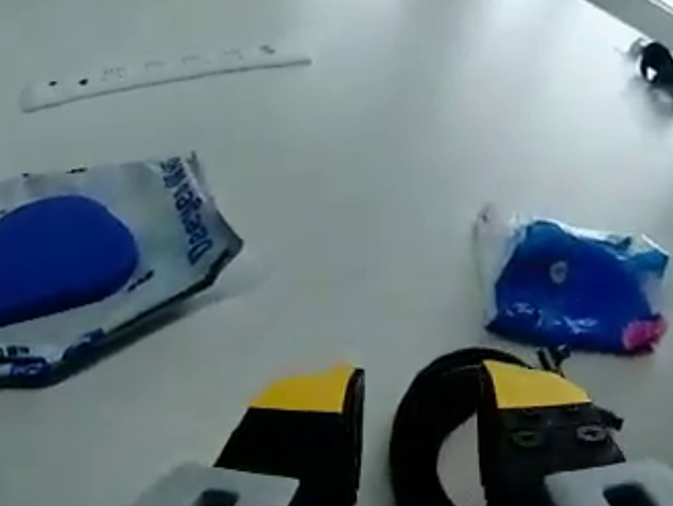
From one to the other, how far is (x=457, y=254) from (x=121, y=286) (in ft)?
0.668

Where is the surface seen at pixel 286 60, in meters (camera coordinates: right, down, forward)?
(-0.056, -0.195, 0.413)

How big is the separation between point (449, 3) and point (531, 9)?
0.326 metres

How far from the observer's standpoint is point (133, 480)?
154 mm

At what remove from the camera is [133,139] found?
0.293 metres

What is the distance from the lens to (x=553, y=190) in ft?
1.119

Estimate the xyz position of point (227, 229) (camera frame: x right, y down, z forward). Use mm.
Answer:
(-55, -11, 215)

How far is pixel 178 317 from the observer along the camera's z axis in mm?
212

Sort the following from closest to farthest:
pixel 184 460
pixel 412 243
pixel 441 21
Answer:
pixel 184 460 < pixel 412 243 < pixel 441 21

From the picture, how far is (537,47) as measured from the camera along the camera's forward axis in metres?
0.627

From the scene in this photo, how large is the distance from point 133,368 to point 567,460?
0.609ft

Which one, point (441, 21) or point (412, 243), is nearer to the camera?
point (412, 243)

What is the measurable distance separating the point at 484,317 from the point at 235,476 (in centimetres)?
19.8

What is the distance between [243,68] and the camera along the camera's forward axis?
0.388m

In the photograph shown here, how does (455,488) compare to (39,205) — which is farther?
(39,205)

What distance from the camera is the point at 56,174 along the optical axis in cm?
23.5

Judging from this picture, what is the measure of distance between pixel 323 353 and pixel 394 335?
40 millimetres

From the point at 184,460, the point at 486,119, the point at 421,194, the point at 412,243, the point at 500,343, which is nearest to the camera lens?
the point at 184,460

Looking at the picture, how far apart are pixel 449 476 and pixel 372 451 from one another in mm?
38

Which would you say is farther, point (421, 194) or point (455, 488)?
point (421, 194)

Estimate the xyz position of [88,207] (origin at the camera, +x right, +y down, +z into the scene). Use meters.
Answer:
(-0.147, -0.021, 0.224)

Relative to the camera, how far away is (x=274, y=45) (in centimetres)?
43.1

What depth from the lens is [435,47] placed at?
0.512 metres
